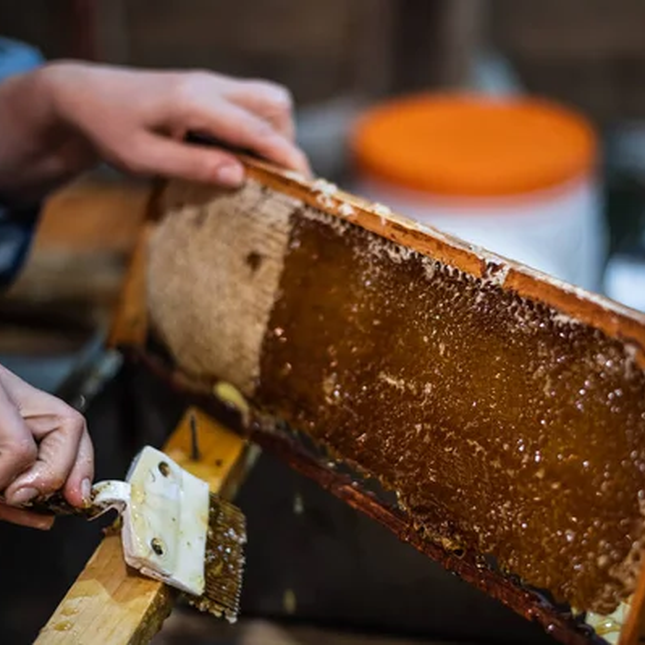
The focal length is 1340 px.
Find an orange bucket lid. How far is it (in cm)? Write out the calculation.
Pixel: (474, 146)
Edge pixels: (351, 143), (594, 146)
Apparent size = √((594 − 351)² + (146 − 143)²) = 243 px
Physical size ≈ 23.7 cm
Depth = focal length × physical size / apparent size = 1340 × 23.7 / 243 = 130.7 cm
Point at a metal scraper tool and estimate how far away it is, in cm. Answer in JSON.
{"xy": [162, 527], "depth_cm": 79.2}
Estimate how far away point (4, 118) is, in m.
1.01
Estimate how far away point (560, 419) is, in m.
0.77
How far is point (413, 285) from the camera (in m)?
0.83
